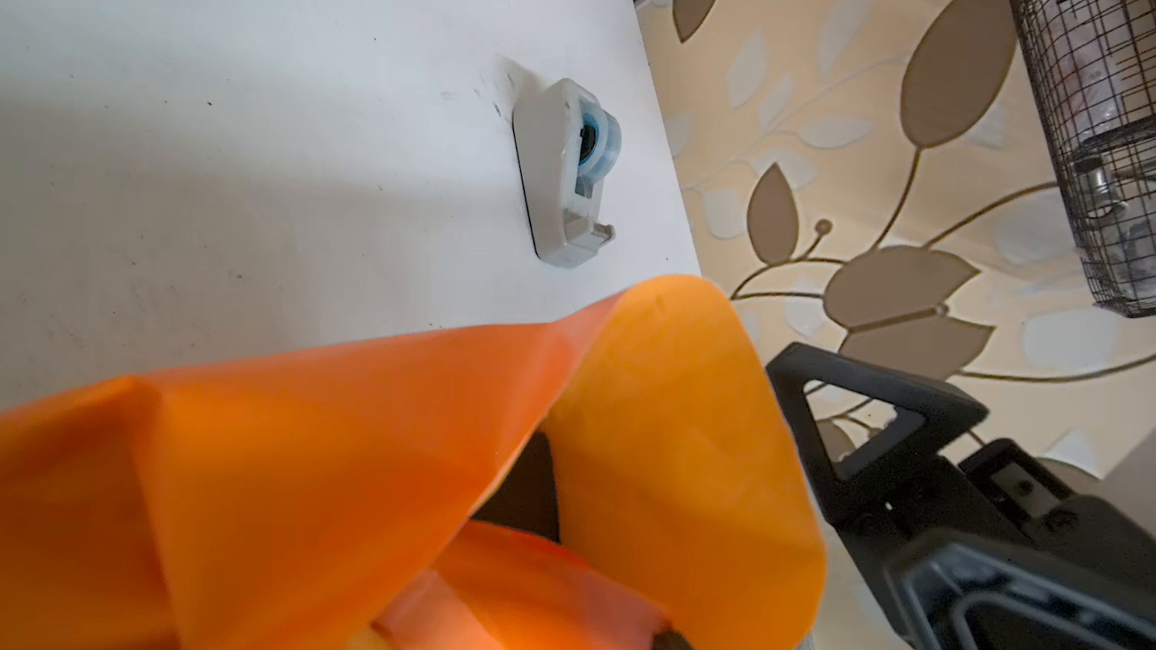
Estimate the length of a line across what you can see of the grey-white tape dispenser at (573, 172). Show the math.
Real size ~ 6.7 cm
Edge pixels: (522, 181), (613, 166)
Apparent size = sqrt((613 - 522)**2 + (181 - 166)**2) = 92 px
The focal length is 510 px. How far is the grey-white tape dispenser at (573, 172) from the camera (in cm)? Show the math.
Distance = focal length * real size / apparent size = 510 * 6.7 / 92 = 37.1 cm
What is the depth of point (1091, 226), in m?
0.394
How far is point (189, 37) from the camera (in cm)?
22.5
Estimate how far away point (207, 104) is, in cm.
22.5
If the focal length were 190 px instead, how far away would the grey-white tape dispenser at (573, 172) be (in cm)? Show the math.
Distance = focal length * real size / apparent size = 190 * 6.7 / 92 = 13.8 cm
